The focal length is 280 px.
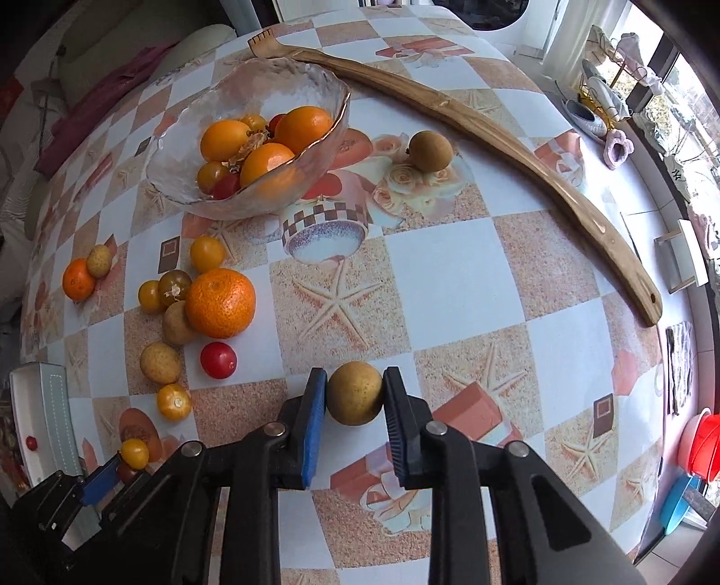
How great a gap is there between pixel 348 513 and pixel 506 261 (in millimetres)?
164

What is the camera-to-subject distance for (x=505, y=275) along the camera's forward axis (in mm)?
136

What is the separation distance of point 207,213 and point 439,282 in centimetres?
12.9

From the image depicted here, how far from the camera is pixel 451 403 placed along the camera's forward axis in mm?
127

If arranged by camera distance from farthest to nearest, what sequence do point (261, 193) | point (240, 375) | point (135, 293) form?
point (135, 293)
point (240, 375)
point (261, 193)

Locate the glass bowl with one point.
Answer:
(252, 135)

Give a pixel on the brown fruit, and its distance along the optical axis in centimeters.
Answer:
(354, 393), 10.2 centimeters

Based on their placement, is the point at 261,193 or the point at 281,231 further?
the point at 281,231

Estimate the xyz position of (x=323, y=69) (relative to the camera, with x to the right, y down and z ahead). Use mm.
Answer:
(-18, -148, 124)

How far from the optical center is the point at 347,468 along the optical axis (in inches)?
4.93

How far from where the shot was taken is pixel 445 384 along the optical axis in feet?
0.42

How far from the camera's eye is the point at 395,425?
0.268 ft

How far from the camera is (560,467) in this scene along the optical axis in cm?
10.9

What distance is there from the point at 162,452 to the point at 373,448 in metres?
0.14

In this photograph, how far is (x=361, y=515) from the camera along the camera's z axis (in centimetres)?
11.9

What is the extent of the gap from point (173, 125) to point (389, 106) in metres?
0.16

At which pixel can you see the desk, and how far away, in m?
[450, 279], 0.139 m

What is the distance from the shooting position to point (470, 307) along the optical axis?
0.444 feet

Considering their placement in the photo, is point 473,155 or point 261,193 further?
point 473,155

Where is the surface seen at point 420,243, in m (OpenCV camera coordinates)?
(0.036, -0.035, 0.145)
